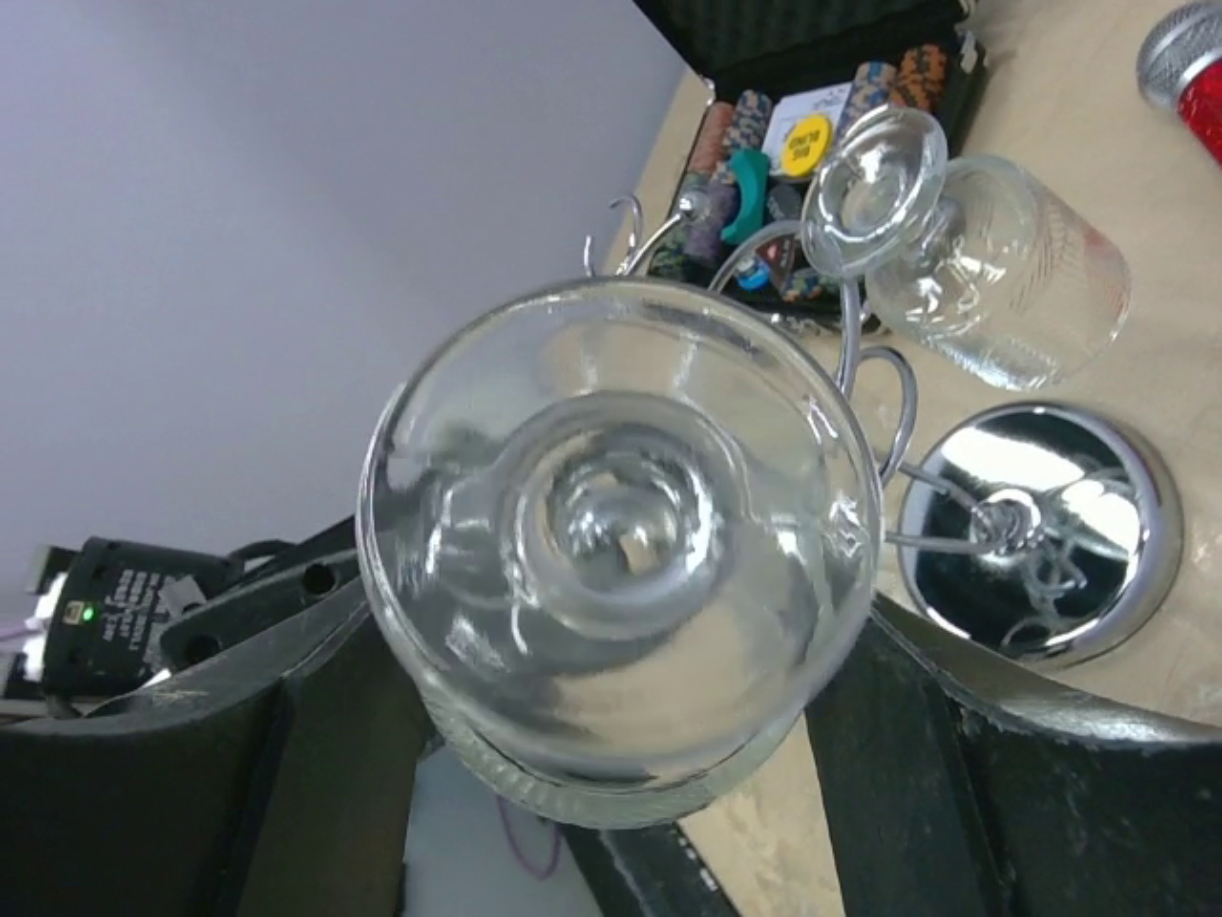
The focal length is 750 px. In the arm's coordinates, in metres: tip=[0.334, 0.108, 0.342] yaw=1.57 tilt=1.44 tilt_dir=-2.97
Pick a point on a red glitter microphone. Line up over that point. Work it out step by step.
Red glitter microphone: at (1180, 52)
Going straight down, the gripper lands: right of the picture
Error right in the picture ≈ 0.091 m, after correcting for the viewing angle (in raw pixels, the point is left of the landing spot)
Error up in the picture ≈ 0.294 m
Picture right, in the arm's axes = (cos(yaw), sin(yaw)) = (cos(1.57), sin(1.57)) = (0.001, 1.000)
Picture up, in the arm's axes = (-sin(yaw), cos(yaw)) = (-1.000, 0.001)
Move = error right · picture right + error up · picture up = 0.091 · (0.001, 1.000) + 0.294 · (-1.000, 0.001) = (-0.294, 0.091) m
Goal = tip + move = (0.334, 0.108) + (-0.294, 0.091) = (0.040, 0.199) m
Length of the move = √((-0.294)² + 0.091²) = 0.308 m
Lined up already (within 0.02 m)? 0.308 ≥ 0.02, so no
